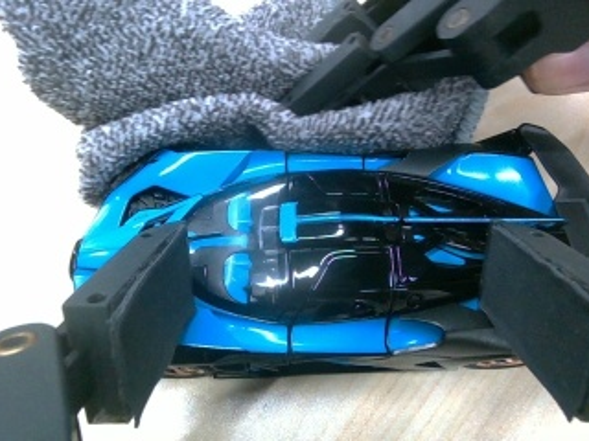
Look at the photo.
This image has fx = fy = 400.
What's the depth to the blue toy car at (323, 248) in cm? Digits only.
8.9

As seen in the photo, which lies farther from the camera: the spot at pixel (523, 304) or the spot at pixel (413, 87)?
spot at pixel (413, 87)

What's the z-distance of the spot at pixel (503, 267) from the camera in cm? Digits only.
8.2

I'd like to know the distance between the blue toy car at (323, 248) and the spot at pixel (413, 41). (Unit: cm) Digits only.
5.7

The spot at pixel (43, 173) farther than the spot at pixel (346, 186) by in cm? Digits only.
4.8

